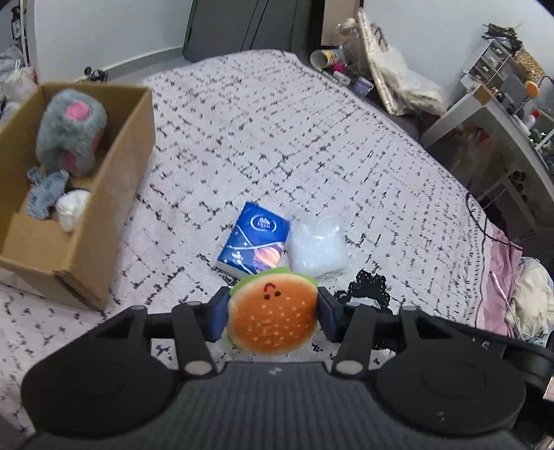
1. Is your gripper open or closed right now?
Partly open
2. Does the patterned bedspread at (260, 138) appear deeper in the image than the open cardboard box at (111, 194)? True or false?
True.
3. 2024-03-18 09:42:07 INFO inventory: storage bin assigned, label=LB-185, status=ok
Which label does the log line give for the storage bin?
LB-185
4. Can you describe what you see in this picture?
A black gripper is over a bed or similar surface covered in white floral fabric, with an orange rounded object between its fingers, a blue packet and a clear plastic item just beyond it, and an open cardboard box on the left.
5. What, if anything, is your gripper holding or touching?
An orange rounded object
